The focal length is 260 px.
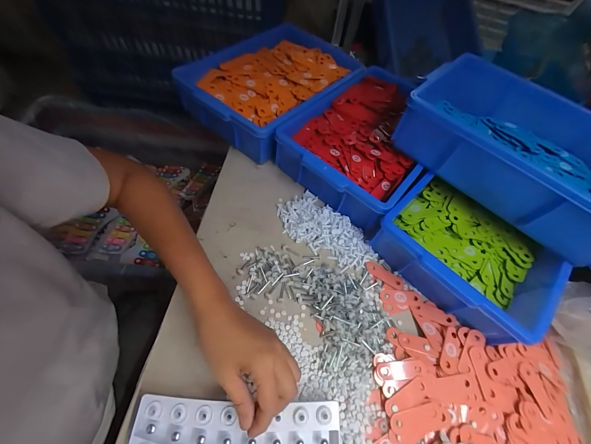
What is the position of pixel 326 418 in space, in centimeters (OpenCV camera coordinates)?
(3.6, 22.8, 29.7)

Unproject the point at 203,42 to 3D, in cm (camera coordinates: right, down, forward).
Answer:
(-28.7, -55.9, 79.8)

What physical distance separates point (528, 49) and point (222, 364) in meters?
1.112

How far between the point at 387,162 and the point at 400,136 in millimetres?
49

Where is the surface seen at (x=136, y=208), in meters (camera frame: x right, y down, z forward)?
(-0.215, -0.018, 0.346)

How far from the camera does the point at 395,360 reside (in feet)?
1.192

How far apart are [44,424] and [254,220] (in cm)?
34.5

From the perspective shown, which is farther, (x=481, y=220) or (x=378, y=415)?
(x=481, y=220)

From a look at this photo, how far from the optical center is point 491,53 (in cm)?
73.5

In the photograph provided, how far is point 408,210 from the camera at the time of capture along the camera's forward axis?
0.468m

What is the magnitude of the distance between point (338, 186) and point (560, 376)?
1.427 ft

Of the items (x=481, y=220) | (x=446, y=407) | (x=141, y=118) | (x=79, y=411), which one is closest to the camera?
(x=79, y=411)

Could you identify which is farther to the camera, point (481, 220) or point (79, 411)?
point (481, 220)

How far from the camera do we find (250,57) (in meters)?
0.549

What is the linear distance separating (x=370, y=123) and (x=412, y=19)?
0.582 m

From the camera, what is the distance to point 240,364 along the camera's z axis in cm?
25.3

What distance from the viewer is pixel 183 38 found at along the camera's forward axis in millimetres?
807

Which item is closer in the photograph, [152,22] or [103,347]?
[103,347]

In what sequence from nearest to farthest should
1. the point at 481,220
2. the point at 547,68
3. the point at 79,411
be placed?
the point at 79,411, the point at 481,220, the point at 547,68

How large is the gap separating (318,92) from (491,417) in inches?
23.52

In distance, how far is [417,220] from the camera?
0.457 metres

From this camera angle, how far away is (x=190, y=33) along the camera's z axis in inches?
30.84

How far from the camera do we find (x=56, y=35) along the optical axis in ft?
2.957
